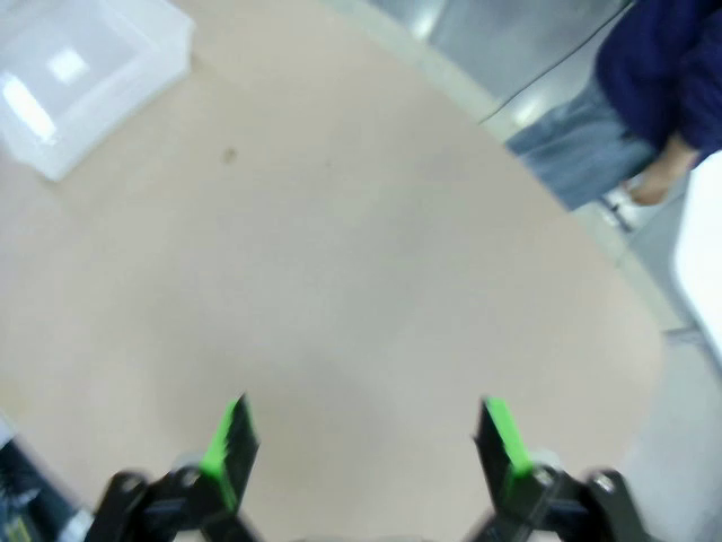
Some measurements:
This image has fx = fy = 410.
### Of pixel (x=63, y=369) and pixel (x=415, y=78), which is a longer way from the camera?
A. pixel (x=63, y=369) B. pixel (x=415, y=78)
B

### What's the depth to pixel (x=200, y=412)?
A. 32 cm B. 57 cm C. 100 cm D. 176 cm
A

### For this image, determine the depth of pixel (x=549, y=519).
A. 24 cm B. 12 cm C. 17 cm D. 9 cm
D

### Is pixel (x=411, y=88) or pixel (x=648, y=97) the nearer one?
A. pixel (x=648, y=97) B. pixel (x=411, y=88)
B

